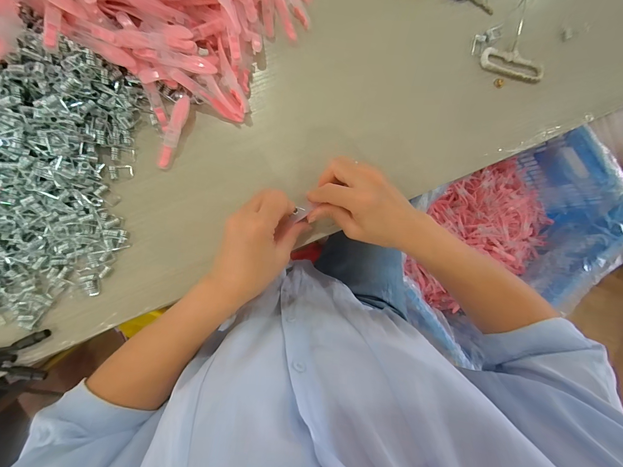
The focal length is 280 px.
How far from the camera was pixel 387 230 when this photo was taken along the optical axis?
0.27 m

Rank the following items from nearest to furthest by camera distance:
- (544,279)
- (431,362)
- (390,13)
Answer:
(431,362), (390,13), (544,279)

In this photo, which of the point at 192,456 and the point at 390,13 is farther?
the point at 390,13

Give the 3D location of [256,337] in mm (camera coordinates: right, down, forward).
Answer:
(-52, 98, 266)

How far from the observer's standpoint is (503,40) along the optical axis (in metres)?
0.35

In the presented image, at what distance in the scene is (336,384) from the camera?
0.23 meters

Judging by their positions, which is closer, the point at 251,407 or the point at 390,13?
the point at 251,407

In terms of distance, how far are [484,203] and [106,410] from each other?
0.96 m

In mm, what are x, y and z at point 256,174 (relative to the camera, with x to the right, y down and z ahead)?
(-63, -67, 321)

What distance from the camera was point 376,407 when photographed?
0.671ft

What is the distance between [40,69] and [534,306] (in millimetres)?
522

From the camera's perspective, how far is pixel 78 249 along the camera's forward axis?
11.62 inches

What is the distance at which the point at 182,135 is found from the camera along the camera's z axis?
1.020 ft

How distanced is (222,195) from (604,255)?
1.02 meters

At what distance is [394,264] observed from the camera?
54.5 cm

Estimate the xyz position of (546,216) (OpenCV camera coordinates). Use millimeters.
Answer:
(773, -55, 924)

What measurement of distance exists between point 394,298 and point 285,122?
1.125 feet

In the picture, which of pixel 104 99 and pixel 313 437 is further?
pixel 104 99

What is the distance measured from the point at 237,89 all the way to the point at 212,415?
300 mm

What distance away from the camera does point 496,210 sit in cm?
85.6

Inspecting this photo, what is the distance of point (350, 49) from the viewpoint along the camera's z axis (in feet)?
1.09

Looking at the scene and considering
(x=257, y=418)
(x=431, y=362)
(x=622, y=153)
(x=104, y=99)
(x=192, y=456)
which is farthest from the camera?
(x=622, y=153)

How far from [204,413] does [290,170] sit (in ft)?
0.79
